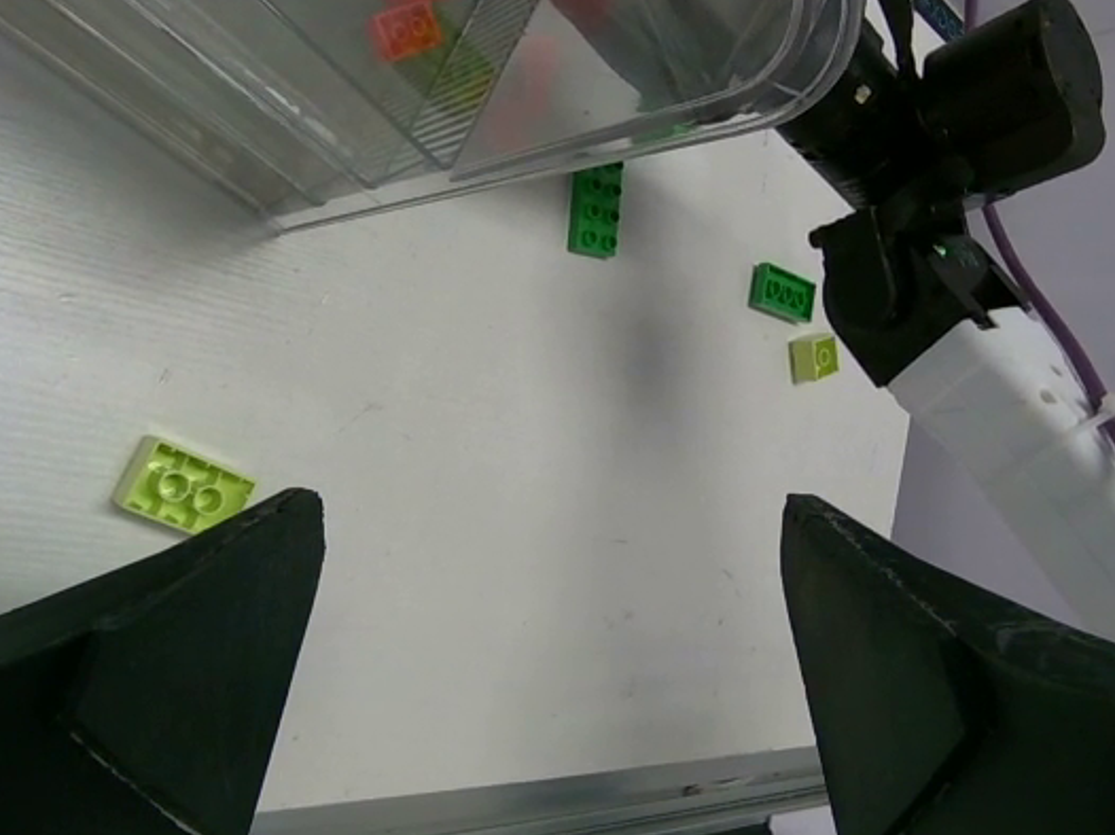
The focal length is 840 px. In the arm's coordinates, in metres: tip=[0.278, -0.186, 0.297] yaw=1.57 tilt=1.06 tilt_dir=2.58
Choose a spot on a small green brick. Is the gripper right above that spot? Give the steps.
Small green brick: pixel (172, 488)
Where the gripper would land: (122, 432)
Offset right in the picture ≈ 0.016 m
Offset up in the picture ≈ -0.024 m
Picture right, in the arm's axes = (cos(yaw), sin(yaw)) = (cos(1.57), sin(1.57)) = (0.001, 1.000)
Picture up, in the arm's axes = (-sin(yaw), cos(yaw)) = (-1.000, 0.001)
Move = offset right × picture right + offset up × picture up = 0.016 × (0.001, 1.000) + (-0.024) × (-1.000, 0.001) = (0.024, 0.016) m
Goal = tip + move = (0.278, -0.186) + (0.024, 0.016) = (0.302, -0.170) m
Distance to move = √(0.024² + 0.016²) = 0.029 m
Lined up (within 0.02 m)? 0.029 ≥ 0.02, so no
